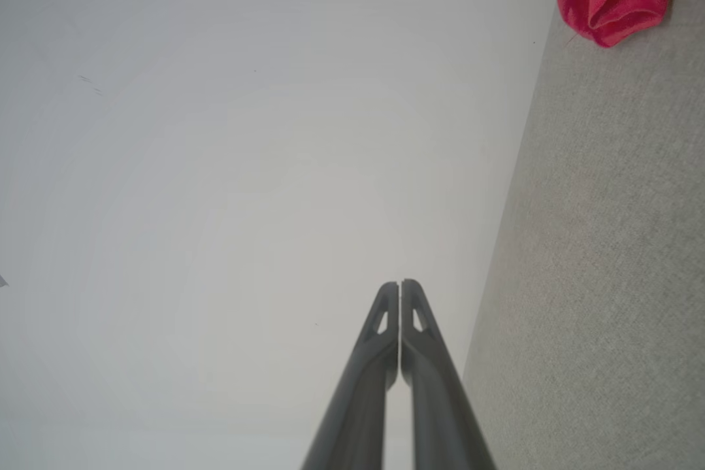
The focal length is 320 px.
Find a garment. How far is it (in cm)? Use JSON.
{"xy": [611, 18], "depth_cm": 17.0}
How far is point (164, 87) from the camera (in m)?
0.44
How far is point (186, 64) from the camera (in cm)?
42.9
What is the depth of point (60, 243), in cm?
51.7
